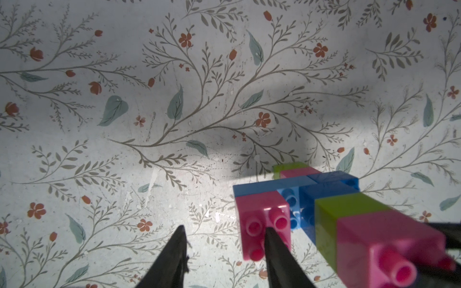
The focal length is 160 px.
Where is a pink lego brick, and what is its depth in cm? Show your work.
Pixel: (263, 209)
Edge pixels: (240, 229), (289, 222)
Span in pixels = sqrt((289 - 240)^2 + (229 - 222)^2) = 49 px
Physical span ≈ 2.9 cm
Distance from the camera = focal length * physical span / span in pixels = 160 * 2.9 / 49 = 9.5 cm
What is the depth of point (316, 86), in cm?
17.4
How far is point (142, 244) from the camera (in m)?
0.17
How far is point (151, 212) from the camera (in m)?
0.17
